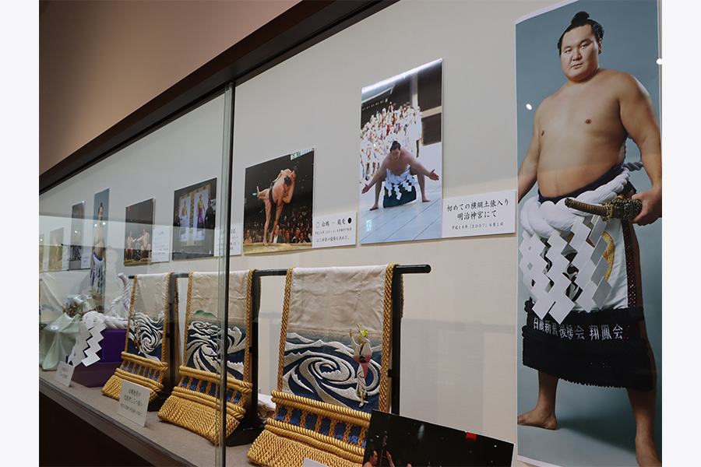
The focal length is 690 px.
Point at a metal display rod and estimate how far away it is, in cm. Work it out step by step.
Position in the image: (251, 339)
Edges: (244, 444), (262, 269)
Apparent span = sqrt((262 - 244)^2 + (444 - 269)^2) = 176 px
Physical span: about 103.4 cm
Depth = focal length * physical span / apparent span = 690 * 103.4 / 176 = 405.4 cm
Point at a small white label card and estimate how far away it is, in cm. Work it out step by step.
Position in the image: (479, 215)
Edges: (442, 220), (516, 208)
Apparent span = sqrt((516 - 442)^2 + (220 - 208)^2) = 75 px
Physical span: about 32.8 cm
Depth = focal length * physical span / apparent span = 690 * 32.8 / 75 = 301.8 cm
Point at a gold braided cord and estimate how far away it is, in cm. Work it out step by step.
Position in the image: (385, 341)
Edges: (382, 411), (390, 265)
Apparent span = sqrt((390 - 382)^2 + (411 - 265)^2) = 146 px
Physical span: about 70.2 cm
Depth = focal length * physical span / apparent span = 690 * 70.2 / 146 = 331.8 cm
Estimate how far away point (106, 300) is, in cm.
549.9
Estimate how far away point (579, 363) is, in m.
2.783
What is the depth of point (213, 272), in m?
4.503
